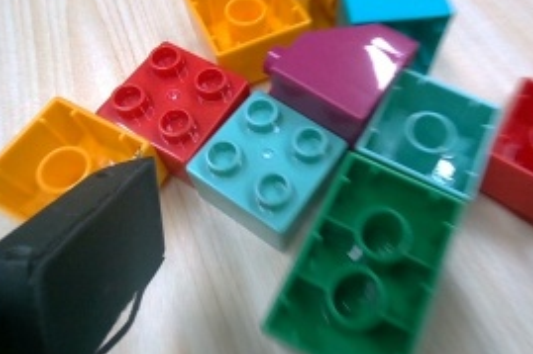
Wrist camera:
Seen from the camera, the light blue brick at 264,165 lies at a depth of 0.115 m.
The purple sloped brick at 339,74 measures 0.030 m across.
The green brick at 373,265 is at a depth of 0.104 m.
